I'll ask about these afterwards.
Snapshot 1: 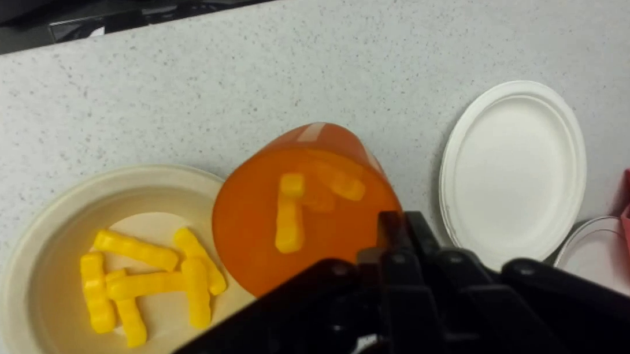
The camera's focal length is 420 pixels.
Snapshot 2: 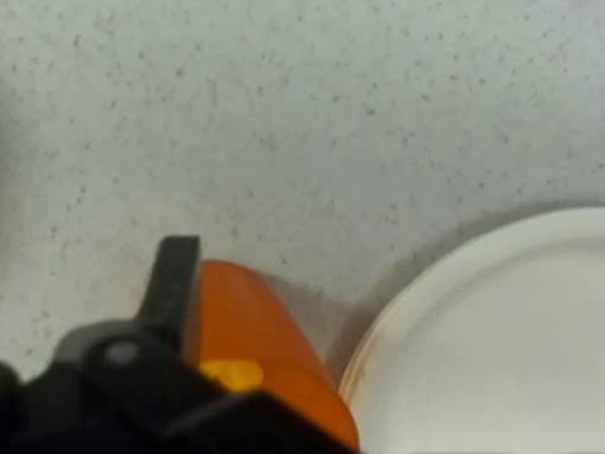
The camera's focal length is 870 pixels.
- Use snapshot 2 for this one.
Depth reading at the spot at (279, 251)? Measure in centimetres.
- Looks like 32.4 cm.
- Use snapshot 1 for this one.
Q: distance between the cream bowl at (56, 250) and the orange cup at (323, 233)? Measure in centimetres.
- Straight line: 16.6 cm.
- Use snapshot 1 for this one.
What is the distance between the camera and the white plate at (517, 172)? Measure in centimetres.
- 41.8 cm or so.
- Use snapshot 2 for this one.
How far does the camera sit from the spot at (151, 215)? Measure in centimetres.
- Close to 30.8 cm.
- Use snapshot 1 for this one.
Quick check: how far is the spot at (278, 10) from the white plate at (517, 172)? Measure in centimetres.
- Around 27.7 cm.
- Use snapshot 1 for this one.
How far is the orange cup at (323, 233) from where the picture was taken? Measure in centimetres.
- 18.4 cm or so.
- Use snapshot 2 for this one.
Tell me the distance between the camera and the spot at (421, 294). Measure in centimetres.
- 33.0 cm, roughly.
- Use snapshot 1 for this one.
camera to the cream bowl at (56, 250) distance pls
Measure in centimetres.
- 24.6 cm from the camera.
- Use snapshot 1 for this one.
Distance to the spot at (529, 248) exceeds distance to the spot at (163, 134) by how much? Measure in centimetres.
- Approximately 14.1 cm.
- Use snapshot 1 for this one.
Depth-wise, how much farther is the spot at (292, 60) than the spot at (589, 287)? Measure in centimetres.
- 20.7 cm farther.
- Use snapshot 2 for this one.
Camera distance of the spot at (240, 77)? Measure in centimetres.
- Around 29.1 cm.
